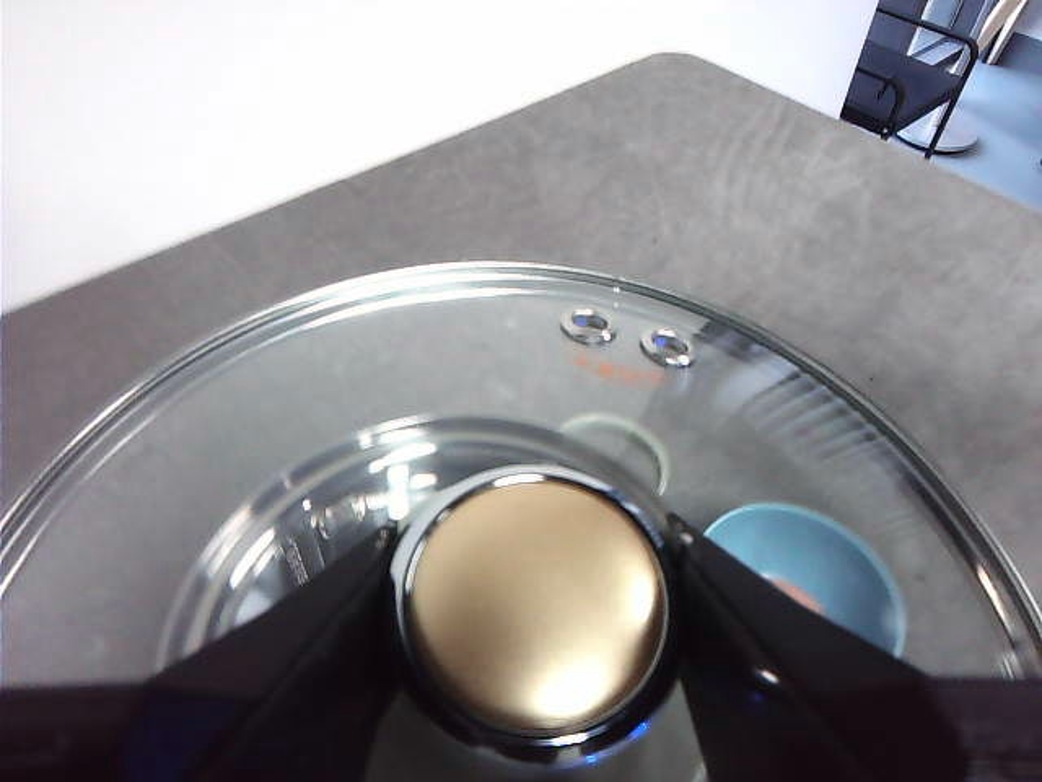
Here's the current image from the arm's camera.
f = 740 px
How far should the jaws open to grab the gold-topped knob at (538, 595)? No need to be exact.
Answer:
roughly 4 centimetres
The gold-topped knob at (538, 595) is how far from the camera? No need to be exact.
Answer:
The gold-topped knob at (538, 595) sits about 10 centimetres away.
